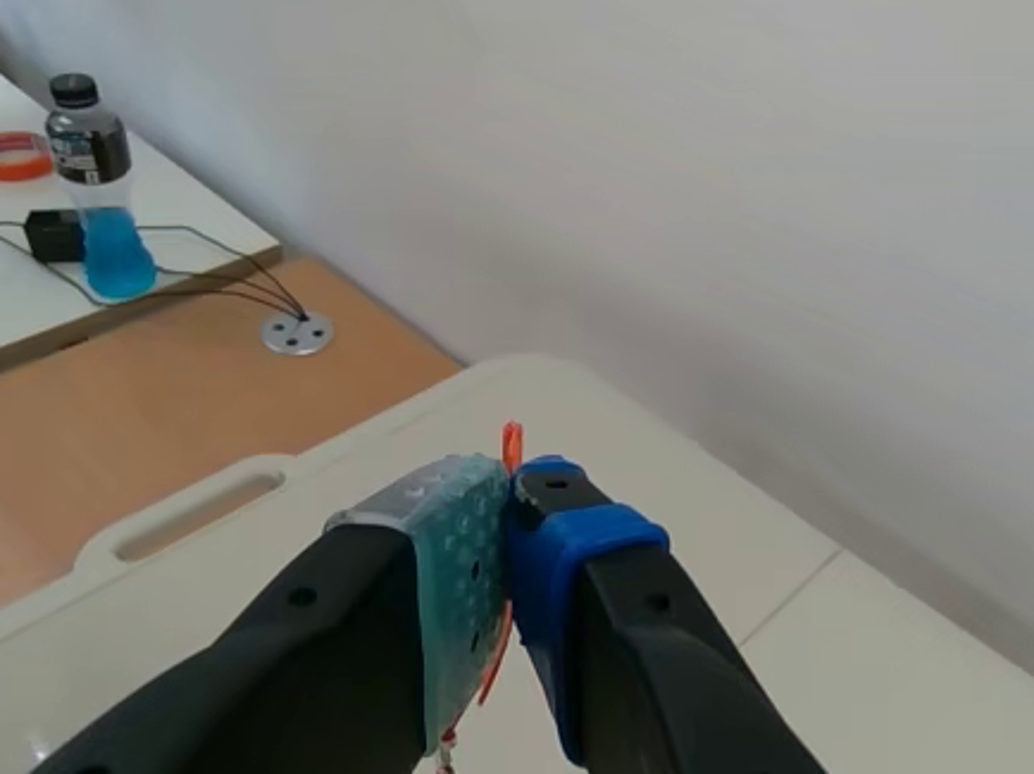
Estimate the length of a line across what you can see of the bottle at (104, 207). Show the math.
Physical size ≈ 22.4 cm
Edge pixels: (71, 75), (127, 297)
Size in pixels = √((127 - 71)² + (297 - 75)²) = 229 px
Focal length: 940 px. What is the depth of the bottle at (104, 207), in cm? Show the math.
Depth = focal length · physical size / size in pixels = 940 · 22.4 / 229 = 91.9 cm
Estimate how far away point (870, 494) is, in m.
0.71
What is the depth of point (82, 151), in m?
0.87
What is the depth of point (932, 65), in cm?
53.7
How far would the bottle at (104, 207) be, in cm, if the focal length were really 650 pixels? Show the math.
Depth = focal length · physical size / size in pixels = 650 · 22.4 / 229 = 63.6 cm
